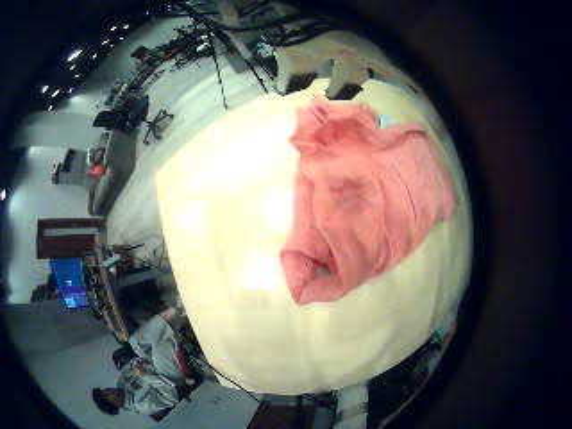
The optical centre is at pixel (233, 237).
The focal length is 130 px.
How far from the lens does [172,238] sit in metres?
0.340

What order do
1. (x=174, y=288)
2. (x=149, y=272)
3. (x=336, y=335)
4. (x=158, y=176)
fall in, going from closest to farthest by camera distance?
1. (x=336, y=335)
2. (x=158, y=176)
3. (x=149, y=272)
4. (x=174, y=288)

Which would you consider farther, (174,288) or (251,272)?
(174,288)

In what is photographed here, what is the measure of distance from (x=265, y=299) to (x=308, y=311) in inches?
3.25

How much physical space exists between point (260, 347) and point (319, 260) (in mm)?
235

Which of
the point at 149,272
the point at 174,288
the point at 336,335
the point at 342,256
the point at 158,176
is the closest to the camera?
the point at 342,256

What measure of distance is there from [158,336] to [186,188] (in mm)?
1033

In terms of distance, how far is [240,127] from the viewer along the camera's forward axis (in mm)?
239

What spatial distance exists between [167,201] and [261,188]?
26.6cm

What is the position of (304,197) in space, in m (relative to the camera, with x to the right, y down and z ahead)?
(0.109, -0.062, 0.185)

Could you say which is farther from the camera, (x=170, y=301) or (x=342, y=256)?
(x=170, y=301)

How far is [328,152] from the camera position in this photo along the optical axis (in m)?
0.124

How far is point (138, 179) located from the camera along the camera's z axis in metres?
1.811

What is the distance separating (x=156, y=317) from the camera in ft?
2.651

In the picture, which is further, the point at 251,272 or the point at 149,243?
the point at 149,243

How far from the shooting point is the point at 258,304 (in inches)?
9.50

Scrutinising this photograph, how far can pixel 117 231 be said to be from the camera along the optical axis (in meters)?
2.326

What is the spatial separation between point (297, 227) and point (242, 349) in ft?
0.996

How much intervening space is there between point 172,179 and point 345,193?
0.384m

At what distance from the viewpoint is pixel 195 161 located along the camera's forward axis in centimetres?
29.5

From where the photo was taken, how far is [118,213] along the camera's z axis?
2.243 meters

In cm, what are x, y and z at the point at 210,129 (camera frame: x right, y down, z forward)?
(-5.9, -27.2, 27.4)

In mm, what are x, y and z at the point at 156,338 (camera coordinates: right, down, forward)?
(-555, 725, 724)
